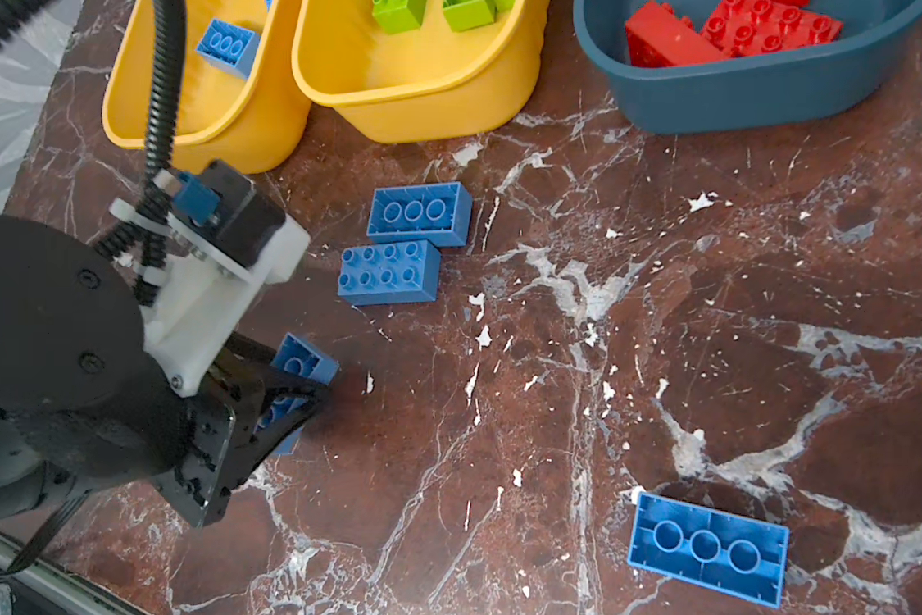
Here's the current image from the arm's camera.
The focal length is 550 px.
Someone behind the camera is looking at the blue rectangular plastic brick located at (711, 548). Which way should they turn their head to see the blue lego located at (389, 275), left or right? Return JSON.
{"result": "left"}
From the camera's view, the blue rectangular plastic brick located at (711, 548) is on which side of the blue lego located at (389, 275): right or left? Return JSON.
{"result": "right"}
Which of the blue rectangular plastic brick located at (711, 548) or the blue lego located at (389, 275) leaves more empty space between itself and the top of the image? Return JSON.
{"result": "the blue rectangular plastic brick"}
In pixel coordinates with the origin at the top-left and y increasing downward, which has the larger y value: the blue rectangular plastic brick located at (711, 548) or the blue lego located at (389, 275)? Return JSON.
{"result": "the blue rectangular plastic brick"}
